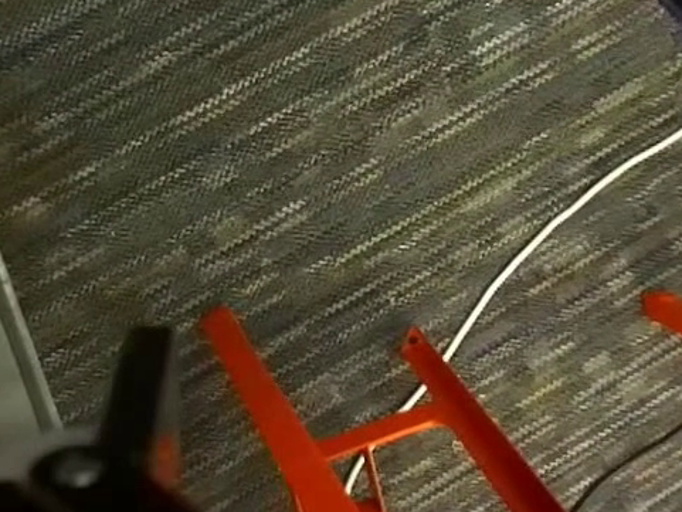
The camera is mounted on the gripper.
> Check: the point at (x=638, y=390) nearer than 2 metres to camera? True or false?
True.
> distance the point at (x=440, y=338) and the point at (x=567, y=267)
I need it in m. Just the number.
0.22
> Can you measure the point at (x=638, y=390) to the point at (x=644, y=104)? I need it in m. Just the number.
0.45
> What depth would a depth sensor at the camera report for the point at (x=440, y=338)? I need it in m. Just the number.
1.51
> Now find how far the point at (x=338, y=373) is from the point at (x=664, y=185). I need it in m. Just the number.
0.55
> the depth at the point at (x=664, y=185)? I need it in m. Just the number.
1.55
